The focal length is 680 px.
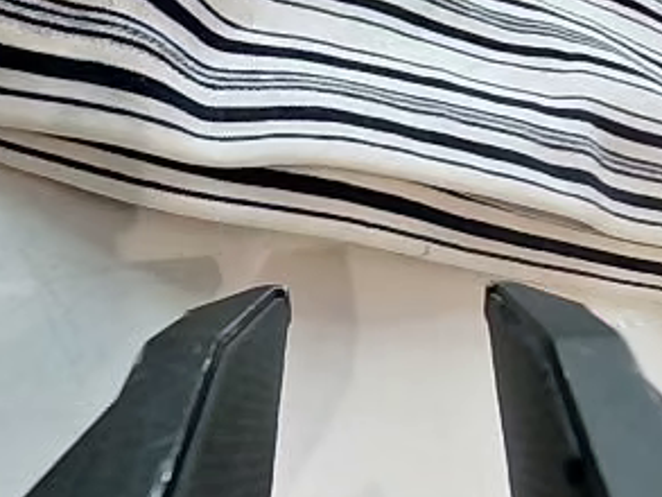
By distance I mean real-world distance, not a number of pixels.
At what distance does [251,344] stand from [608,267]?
137 mm

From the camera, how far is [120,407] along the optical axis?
7.0 cm

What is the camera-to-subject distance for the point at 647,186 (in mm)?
186

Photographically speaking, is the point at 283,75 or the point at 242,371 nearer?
the point at 242,371

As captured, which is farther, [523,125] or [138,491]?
[523,125]

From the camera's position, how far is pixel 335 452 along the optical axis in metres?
0.151

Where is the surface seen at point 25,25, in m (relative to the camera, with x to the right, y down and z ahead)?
(-0.055, -0.041, 0.132)

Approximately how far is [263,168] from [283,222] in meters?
0.013

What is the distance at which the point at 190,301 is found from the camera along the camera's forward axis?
14.9cm

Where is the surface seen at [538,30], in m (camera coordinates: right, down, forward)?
(0.058, -0.061, 0.189)

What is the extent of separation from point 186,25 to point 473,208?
75 millimetres

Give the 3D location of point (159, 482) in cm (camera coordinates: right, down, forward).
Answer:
(-1.5, 2.0, 6.1)

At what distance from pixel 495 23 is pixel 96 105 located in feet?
0.350

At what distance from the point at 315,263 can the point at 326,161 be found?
30mm

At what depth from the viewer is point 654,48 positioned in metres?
0.211

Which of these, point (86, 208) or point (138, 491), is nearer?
point (138, 491)

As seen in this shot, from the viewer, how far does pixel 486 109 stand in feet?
0.547

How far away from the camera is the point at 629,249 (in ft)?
0.612

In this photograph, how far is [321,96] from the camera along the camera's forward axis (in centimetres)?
14.9

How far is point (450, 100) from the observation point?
0.164 metres
